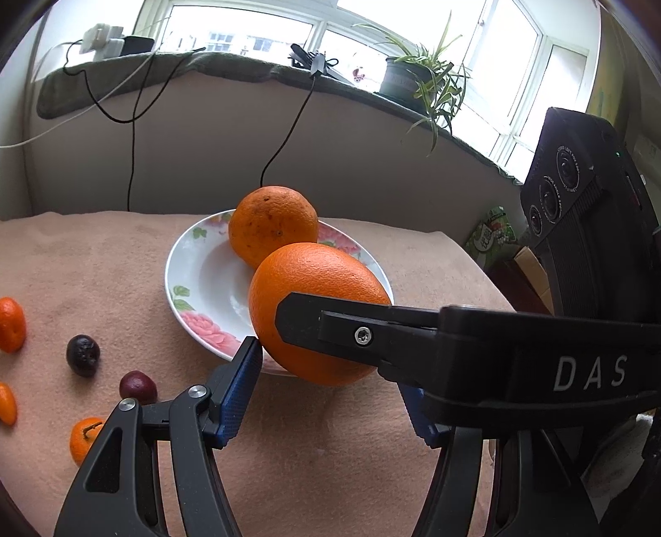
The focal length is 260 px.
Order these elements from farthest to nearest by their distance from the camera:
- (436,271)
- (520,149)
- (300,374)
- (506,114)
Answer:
(520,149), (506,114), (436,271), (300,374)

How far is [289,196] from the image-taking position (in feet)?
0.64

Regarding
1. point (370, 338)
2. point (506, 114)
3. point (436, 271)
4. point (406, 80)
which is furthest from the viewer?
point (506, 114)

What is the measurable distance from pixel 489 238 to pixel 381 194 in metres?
0.44

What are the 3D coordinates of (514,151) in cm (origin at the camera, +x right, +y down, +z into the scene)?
(144.5, -92.1, 146.7)

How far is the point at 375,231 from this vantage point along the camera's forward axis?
0.36 m

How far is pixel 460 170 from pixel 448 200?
91 mm

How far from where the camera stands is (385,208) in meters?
0.55

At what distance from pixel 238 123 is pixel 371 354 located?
1.254 feet

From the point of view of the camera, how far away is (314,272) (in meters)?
0.11

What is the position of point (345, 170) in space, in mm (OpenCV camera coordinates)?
(28, -182, 450)

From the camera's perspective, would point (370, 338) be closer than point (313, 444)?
Yes

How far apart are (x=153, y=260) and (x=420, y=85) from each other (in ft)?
1.47

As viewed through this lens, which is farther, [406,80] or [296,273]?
[406,80]

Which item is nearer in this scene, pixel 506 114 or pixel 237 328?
pixel 237 328

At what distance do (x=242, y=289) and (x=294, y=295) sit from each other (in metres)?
0.12

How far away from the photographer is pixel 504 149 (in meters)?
1.50

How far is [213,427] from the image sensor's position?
59 millimetres

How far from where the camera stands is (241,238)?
186 millimetres

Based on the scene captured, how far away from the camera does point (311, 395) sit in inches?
5.92

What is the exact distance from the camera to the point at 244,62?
0.27 m

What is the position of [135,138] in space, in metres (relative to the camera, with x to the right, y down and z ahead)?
(-0.288, -0.196, 0.262)

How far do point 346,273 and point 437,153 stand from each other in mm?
521
